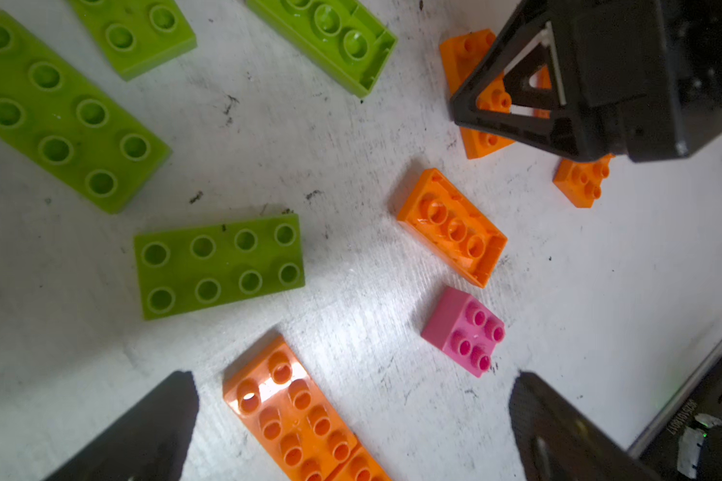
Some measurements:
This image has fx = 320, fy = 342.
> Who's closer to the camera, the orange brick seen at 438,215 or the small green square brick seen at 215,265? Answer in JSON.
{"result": "small green square brick"}
